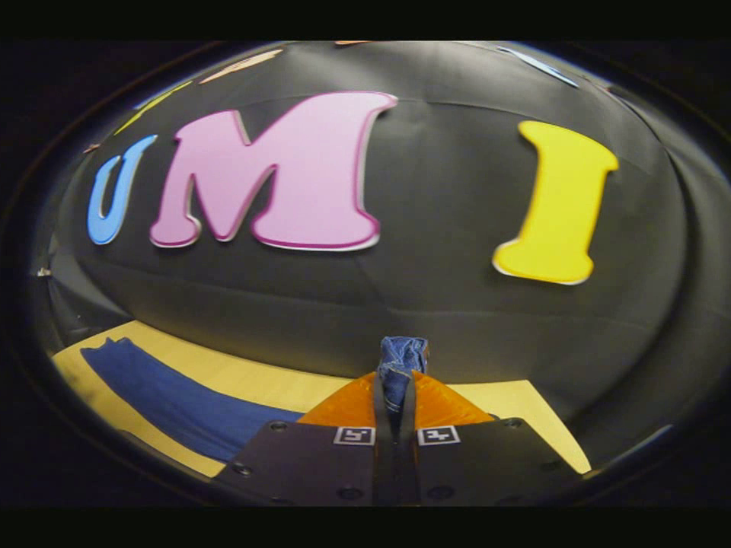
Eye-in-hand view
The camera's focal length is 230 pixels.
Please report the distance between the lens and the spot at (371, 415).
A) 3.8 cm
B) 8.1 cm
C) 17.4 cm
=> B) 8.1 cm
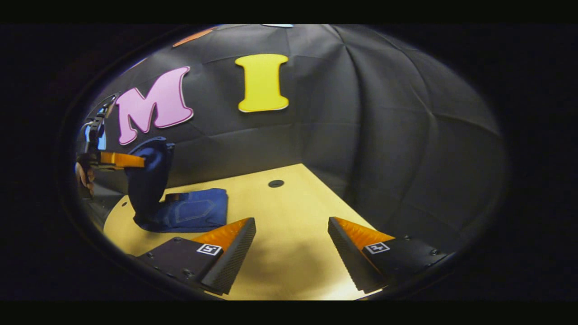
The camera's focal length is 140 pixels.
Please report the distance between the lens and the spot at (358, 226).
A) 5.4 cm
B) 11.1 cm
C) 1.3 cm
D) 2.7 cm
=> B) 11.1 cm
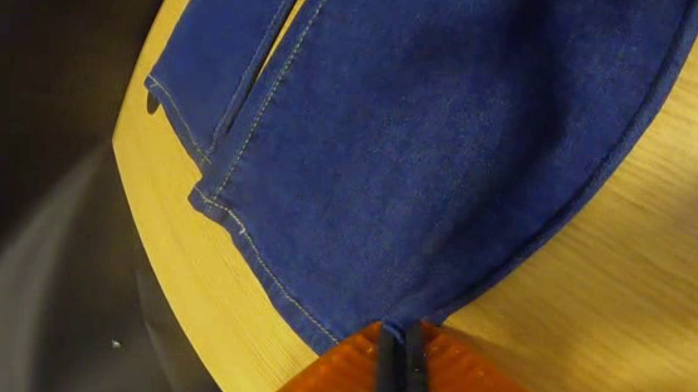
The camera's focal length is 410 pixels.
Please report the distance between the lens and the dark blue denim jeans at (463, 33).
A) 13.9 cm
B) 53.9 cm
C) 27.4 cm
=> A) 13.9 cm
